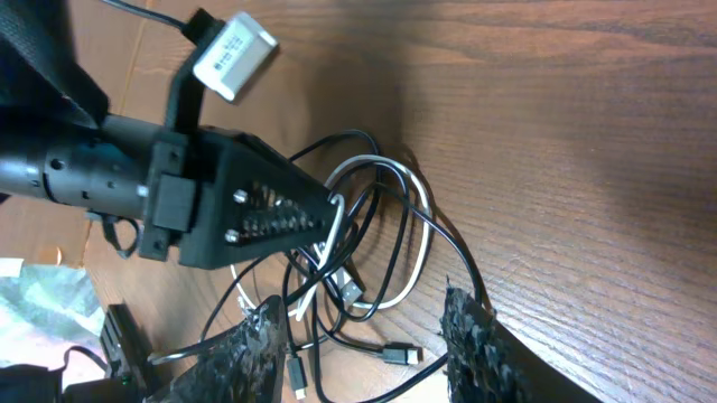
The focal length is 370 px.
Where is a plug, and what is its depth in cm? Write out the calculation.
Location: (401, 354)
Edge pixels: (381, 354), (419, 354)
Apparent span = 419 - 381 = 38 px
Actual span: about 2.3 cm
Depth = focal length * actual span / apparent span = 370 * 2.3 / 38 = 22.4 cm
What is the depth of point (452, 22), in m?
0.229
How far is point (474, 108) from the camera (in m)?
0.208
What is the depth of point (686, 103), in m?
0.144
